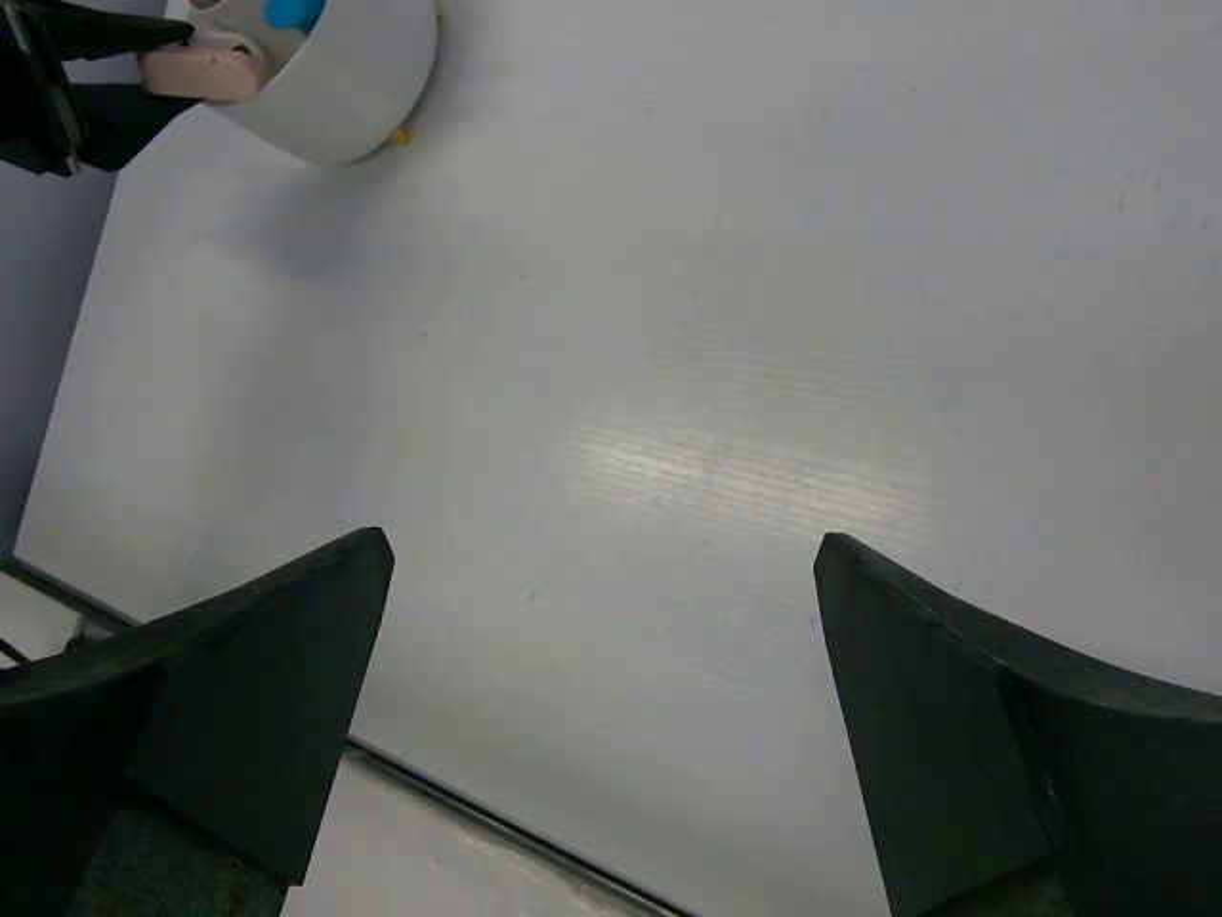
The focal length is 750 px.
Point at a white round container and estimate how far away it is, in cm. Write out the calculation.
Location: (350, 85)
Opposite edges: (308, 38), (392, 130)
Size in pixels = sqrt((392 - 308)^2 + (130 - 38)^2) = 125 px
True size ≈ 7.4 cm
Distance = focal length * true size / size in pixels = 750 * 7.4 / 125 = 44.4 cm
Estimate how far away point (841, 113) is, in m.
0.352
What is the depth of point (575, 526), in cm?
38.3
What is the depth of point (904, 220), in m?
0.329
